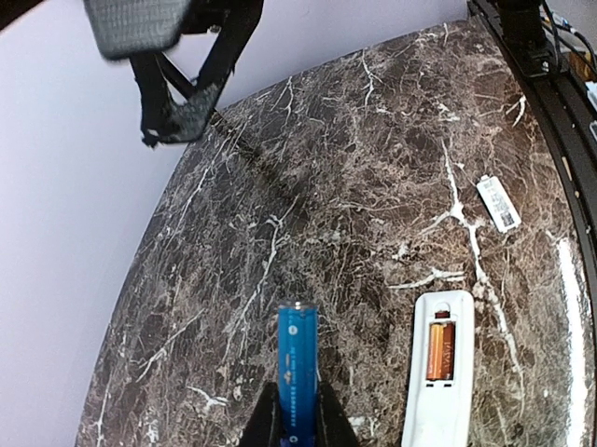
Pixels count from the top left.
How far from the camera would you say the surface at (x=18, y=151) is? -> Along the camera's viewing axis, the surface at (x=18, y=151) is 449 millimeters out.
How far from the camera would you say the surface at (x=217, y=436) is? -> Along the camera's viewing axis, the surface at (x=217, y=436) is 286 millimeters out.
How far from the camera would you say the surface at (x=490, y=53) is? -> Along the camera's viewing axis, the surface at (x=490, y=53) is 358 millimeters out.
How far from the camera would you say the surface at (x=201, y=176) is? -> Along the camera's viewing axis, the surface at (x=201, y=176) is 615 millimeters out.
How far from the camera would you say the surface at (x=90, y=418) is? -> Along the camera's viewing axis, the surface at (x=90, y=418) is 417 millimeters out.
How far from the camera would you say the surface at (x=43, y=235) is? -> Along the camera's viewing axis, the surface at (x=43, y=235) is 484 millimeters out.
